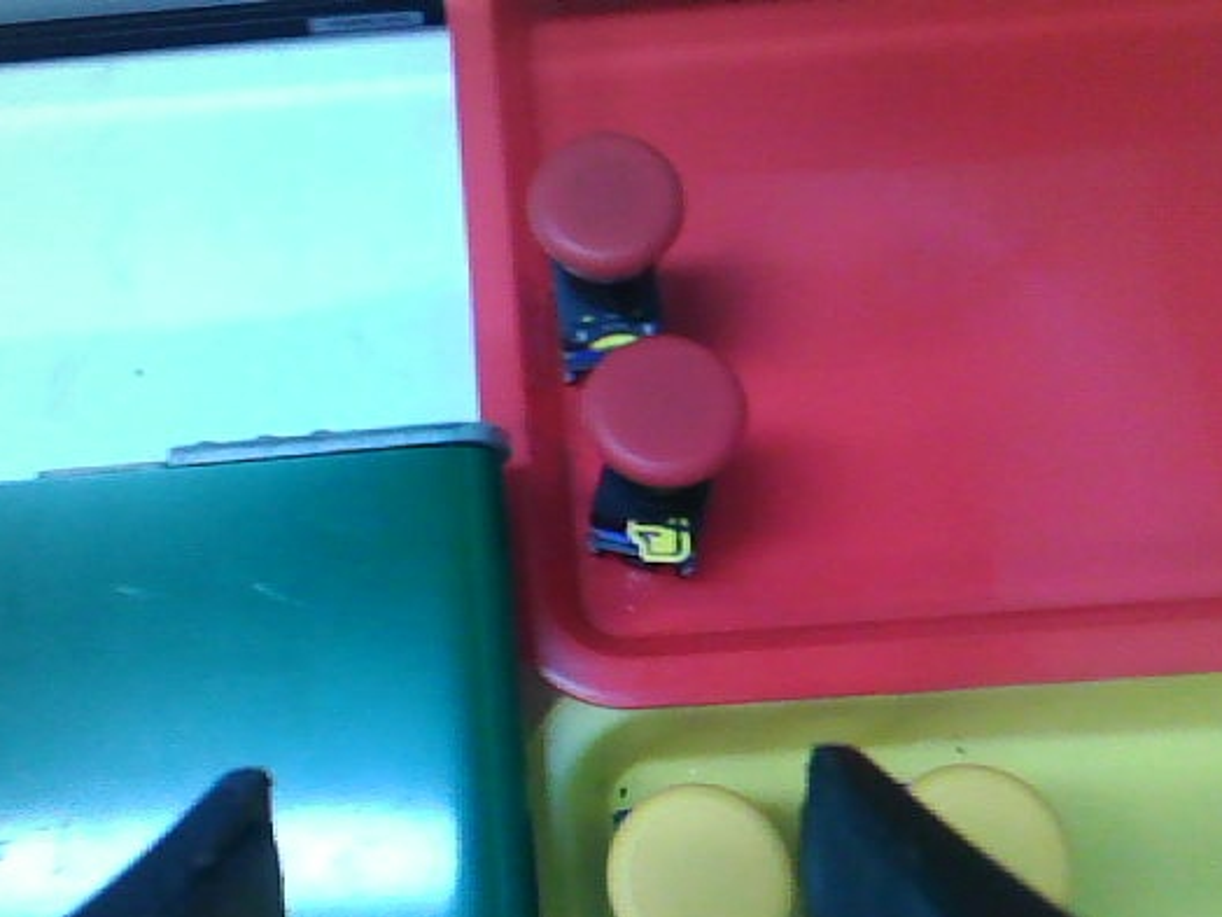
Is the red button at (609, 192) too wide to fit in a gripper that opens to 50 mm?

nope

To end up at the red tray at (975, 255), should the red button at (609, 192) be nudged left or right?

right

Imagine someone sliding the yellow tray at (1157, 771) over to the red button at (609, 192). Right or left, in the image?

left

